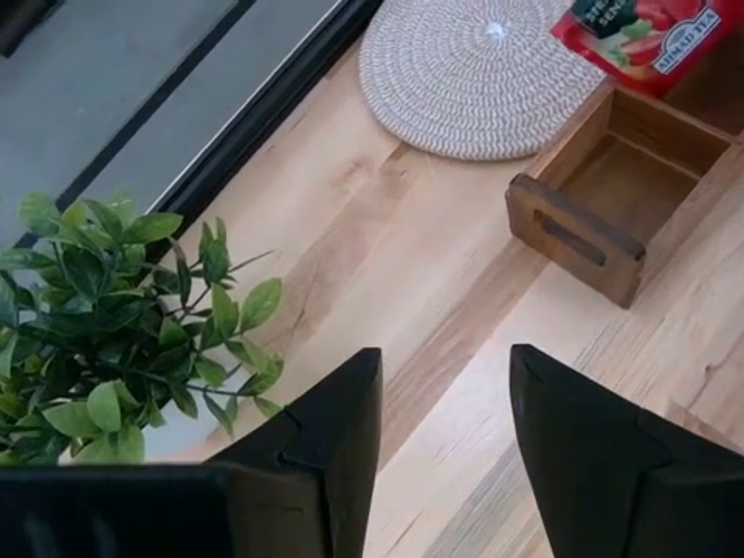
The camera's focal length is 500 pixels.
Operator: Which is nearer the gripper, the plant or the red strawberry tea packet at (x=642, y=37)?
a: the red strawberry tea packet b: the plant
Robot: b
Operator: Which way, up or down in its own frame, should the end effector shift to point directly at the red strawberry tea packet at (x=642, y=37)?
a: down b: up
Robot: b
